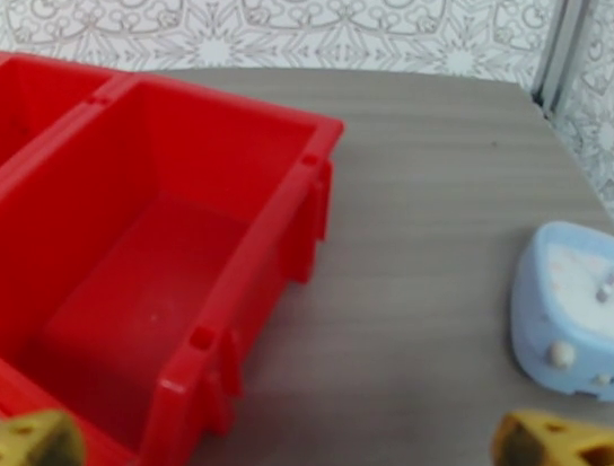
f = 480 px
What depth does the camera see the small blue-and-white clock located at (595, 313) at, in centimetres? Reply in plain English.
The camera is separated from the small blue-and-white clock located at (595, 313) by 18.7 centimetres.
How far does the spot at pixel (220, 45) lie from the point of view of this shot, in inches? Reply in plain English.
The estimated depth of the spot at pixel (220, 45) from the camera is 16.3 inches.
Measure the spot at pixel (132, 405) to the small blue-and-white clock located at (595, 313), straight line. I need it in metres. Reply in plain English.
The real-world distance between the spot at pixel (132, 405) and the small blue-and-white clock located at (595, 313) is approximately 0.214 metres.
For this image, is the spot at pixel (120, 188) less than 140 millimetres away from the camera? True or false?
False.
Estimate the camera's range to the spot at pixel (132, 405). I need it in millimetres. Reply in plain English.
The spot at pixel (132, 405) is at a depth of 186 millimetres.
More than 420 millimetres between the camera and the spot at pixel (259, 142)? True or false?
False.
